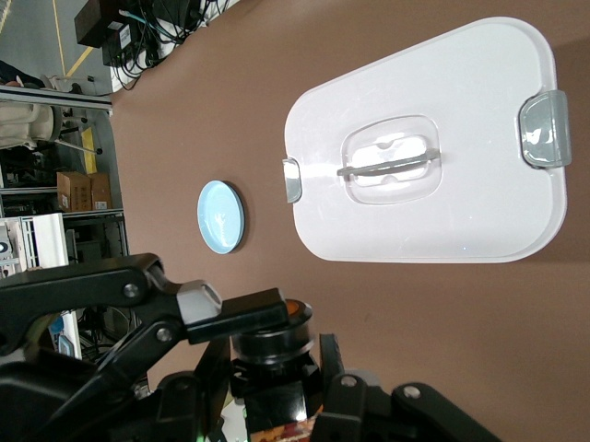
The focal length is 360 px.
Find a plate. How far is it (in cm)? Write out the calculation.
Pixel: (219, 211)
Edges: (220, 181), (220, 253)
Size in the image = 253 - 181 = 72 px
True size ≈ 18.5 cm
Depth = focal length · true size / size in the image = 360 · 18.5 / 72 = 92.5 cm
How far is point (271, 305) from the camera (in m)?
0.133
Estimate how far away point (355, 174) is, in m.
0.449
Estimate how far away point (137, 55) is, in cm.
108.7
